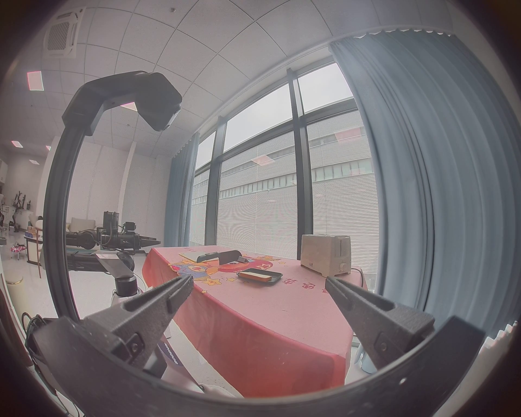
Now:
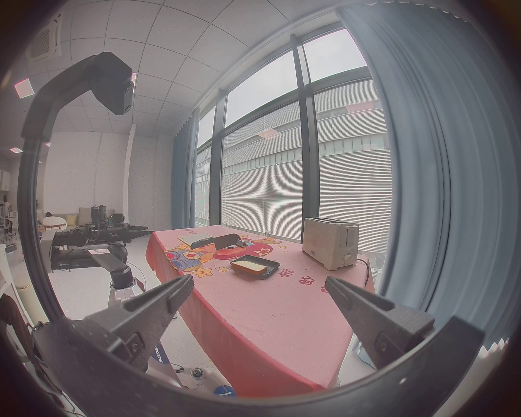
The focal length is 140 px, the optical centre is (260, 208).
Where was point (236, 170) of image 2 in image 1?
[231, 194]
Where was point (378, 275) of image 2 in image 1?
[372, 286]
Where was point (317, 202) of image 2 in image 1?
[310, 224]
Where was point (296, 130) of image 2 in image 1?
[288, 157]
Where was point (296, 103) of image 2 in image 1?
[291, 133]
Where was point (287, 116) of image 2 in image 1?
[281, 143]
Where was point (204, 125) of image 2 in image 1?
[202, 149]
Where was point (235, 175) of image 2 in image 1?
[230, 199]
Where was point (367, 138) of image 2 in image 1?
[355, 163]
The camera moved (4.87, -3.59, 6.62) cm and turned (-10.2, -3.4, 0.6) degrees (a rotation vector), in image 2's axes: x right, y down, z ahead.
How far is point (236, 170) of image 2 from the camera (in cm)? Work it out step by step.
Same point in image 1: (231, 194)
Lens distortion: small
With the camera's turn undone = (231, 194) rotated by (10.2, 3.4, -0.6) degrees = (238, 169)
Disparity in x = 238 - 236 = 2 px, too small to triangulate
Depth by eye ~ 164.4 cm
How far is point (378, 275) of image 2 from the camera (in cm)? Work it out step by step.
Same point in image 1: (372, 286)
Lens distortion: too large to triangulate
Depth by eye ~ 66.1 cm
